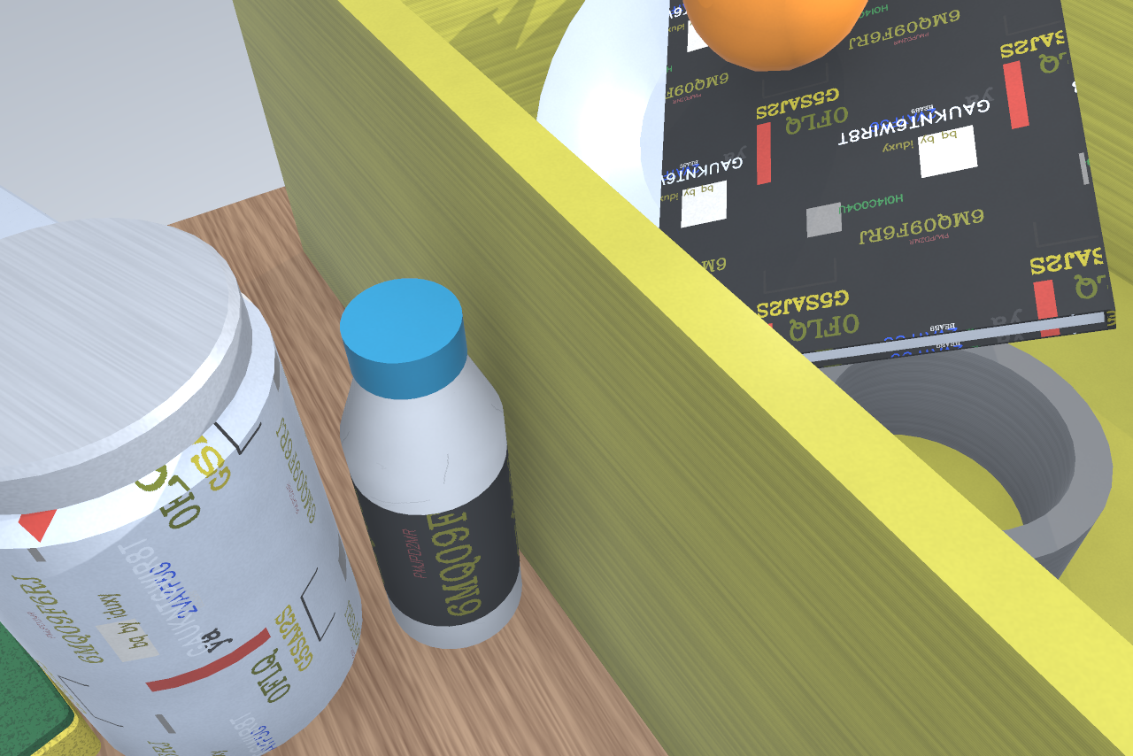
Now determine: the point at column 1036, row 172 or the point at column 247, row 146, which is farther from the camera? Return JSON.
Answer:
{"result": "point at column 247, row 146"}
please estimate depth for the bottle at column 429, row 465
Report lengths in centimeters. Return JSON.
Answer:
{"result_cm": 25.5}
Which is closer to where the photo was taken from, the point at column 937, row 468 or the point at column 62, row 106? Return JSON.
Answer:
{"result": "point at column 937, row 468"}
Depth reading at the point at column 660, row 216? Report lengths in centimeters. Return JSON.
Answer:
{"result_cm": 33.5}
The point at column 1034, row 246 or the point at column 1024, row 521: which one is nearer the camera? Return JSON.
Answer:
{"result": "point at column 1034, row 246"}
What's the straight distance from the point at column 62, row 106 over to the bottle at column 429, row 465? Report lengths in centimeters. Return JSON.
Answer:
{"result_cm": 234.8}
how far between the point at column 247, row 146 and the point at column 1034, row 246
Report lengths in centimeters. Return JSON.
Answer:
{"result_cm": 205.8}
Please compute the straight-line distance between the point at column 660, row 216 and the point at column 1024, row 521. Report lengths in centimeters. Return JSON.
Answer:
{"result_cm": 16.5}
